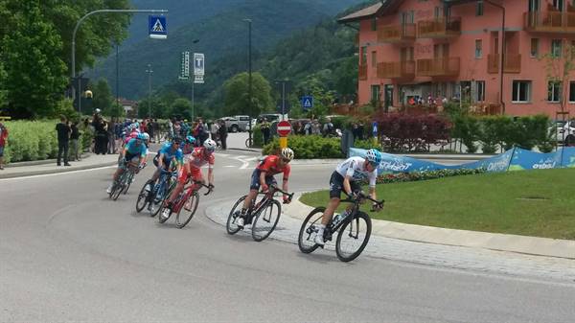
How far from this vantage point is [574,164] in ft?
74.1

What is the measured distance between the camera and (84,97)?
109 ft

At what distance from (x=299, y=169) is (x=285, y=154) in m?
17.7

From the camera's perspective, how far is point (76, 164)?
2853cm

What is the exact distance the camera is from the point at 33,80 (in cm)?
3778

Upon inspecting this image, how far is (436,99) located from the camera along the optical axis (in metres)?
54.2

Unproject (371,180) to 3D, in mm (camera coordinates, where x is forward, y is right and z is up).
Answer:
(10328, 1134, -259)

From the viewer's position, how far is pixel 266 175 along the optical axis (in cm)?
1220

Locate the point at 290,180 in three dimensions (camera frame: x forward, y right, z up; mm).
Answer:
(24188, 106, -607)

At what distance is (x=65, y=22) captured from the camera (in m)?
51.4

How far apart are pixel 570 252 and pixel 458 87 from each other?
150 feet

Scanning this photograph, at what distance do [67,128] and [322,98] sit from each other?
43.5m

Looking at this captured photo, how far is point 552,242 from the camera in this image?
36.3ft

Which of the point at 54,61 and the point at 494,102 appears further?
the point at 494,102

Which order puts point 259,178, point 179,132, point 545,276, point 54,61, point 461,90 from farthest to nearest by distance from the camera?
point 461,90 > point 179,132 > point 54,61 > point 259,178 > point 545,276

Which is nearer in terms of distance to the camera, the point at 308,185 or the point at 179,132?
the point at 308,185

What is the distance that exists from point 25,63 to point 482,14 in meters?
31.5

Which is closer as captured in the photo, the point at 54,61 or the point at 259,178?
the point at 259,178

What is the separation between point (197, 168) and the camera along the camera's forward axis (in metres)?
13.6

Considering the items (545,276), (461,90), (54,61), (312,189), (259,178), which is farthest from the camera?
(461,90)

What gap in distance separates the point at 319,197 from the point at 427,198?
278cm

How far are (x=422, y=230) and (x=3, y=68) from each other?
29.7 m

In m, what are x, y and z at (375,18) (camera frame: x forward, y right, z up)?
(65.00, 7.46, 12.15)
